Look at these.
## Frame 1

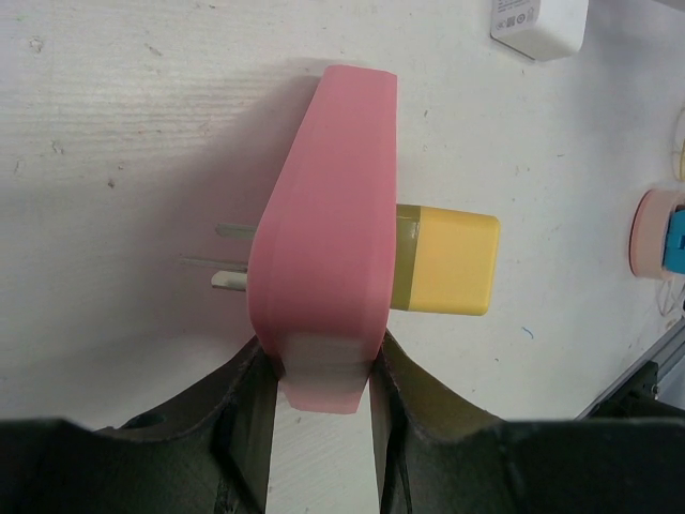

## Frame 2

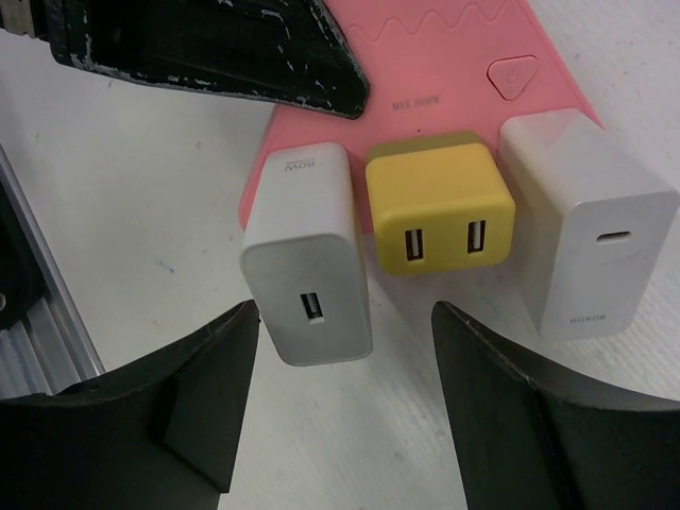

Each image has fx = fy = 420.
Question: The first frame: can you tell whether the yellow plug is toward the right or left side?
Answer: Right

